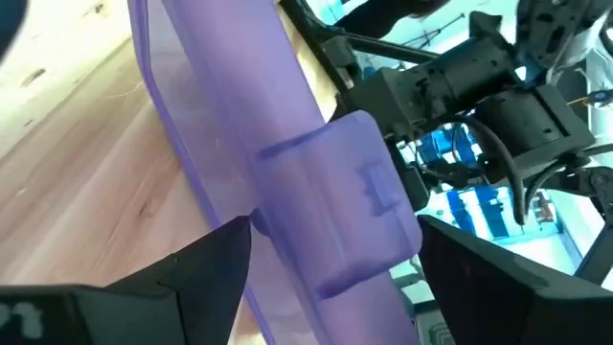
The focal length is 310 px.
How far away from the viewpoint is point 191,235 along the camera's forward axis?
0.213 metres

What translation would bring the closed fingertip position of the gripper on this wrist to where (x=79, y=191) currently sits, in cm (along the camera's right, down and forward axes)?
(-13.1, -1.1, 5.3)

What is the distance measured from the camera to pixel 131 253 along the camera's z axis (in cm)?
17.4

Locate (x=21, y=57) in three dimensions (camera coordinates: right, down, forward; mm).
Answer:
(-150, -62, 161)

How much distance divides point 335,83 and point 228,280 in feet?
1.847

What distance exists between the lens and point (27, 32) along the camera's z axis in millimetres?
168

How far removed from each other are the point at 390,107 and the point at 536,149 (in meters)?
0.108

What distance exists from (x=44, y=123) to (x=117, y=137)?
0.037 meters

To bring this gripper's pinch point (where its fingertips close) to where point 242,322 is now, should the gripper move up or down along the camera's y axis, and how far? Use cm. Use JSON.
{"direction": "down", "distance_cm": 8.7}

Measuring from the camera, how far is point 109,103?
194 mm

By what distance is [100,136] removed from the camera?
18.2 centimetres

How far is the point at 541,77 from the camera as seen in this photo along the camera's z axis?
0.234 meters

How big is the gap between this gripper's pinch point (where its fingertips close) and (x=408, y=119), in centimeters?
16.1

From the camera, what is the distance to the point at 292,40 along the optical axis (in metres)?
0.495

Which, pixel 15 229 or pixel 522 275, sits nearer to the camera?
pixel 522 275

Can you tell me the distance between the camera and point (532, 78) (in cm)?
24.0

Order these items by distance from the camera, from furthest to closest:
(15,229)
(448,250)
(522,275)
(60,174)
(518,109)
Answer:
1. (518,109)
2. (60,174)
3. (15,229)
4. (448,250)
5. (522,275)

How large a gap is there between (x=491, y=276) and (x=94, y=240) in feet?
0.587

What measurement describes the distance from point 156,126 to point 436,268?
20.3cm

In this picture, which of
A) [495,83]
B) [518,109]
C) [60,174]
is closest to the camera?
[60,174]

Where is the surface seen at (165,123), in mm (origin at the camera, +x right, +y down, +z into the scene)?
(-97, -36, 209)

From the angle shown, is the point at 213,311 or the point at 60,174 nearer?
the point at 213,311

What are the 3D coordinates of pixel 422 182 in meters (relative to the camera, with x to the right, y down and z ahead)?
(0.103, 0.006, 0.280)

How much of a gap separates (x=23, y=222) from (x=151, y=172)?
0.073 metres

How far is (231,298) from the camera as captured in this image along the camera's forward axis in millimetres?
85

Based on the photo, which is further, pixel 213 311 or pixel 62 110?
pixel 62 110

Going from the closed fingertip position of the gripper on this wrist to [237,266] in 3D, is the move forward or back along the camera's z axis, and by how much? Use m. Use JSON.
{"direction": "back", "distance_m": 0.021}
